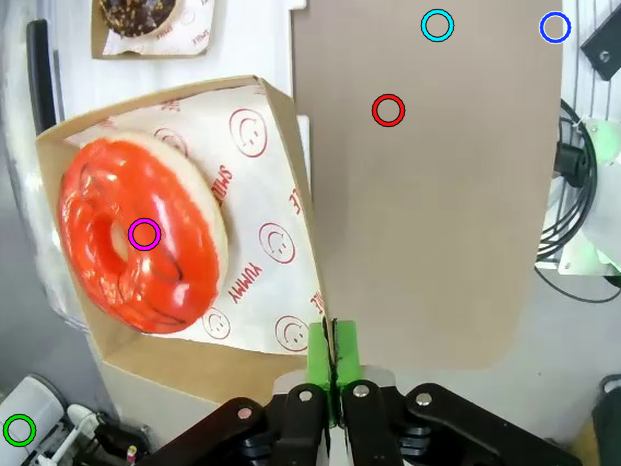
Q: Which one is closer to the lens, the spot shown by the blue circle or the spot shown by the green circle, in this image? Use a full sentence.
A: Measured from the camera, the closer of the spot shown by the blue circle and the spot shown by the green circle is the spot shown by the blue circle.
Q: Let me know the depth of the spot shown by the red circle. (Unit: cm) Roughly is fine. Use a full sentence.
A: The scene depth at the spot shown by the red circle is 36 cm.
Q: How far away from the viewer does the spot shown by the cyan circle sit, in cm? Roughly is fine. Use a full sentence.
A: The spot shown by the cyan circle lies at roughly 32 cm from the camera.
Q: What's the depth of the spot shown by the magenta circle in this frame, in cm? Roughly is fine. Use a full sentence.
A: The distance from the camera to the spot shown by the magenta circle is 13 cm.
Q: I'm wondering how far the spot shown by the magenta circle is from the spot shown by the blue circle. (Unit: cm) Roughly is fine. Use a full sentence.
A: The distance from the spot shown by the blue circle to the spot shown by the magenta circle is 39 cm.
